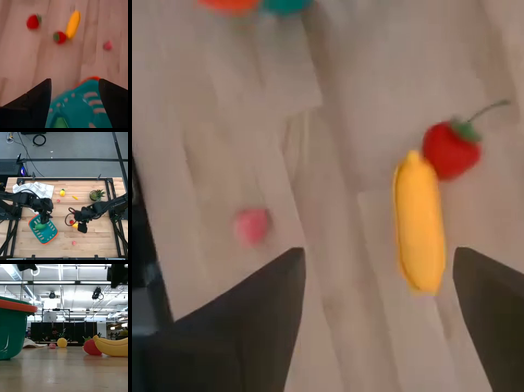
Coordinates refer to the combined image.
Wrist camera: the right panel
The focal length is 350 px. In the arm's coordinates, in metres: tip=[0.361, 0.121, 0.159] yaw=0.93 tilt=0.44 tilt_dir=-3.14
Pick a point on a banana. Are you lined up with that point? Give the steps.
Banana: pixel (418, 223)
Going straight down, the gripper lands at: (420, 223)
Offset right in the picture ~ -0.001 m
Offset up in the picture ~ -0.001 m
Picture right, in the arm's axes = (cos(yaw), sin(yaw)) = (cos(0.93), sin(0.93)) = (0.598, 0.802)
Picture up, in the arm's axes = (-sin(yaw), cos(yaw)) = (-0.802, 0.598)
Move = offset right * picture right + offset up * picture up = -0.001 * (0.598, 0.802) + (-0.001) * (-0.802, 0.598) = (0.000, -0.001) m
Goal = tip + move = (0.361, 0.121) + (0.000, -0.001) = (0.361, 0.120) m
Length of the move = sqrt(0.000**2 + (-0.001)**2) = 0.001 m
Lined up (within 0.02 m)? 0.001 < 0.02, so yes
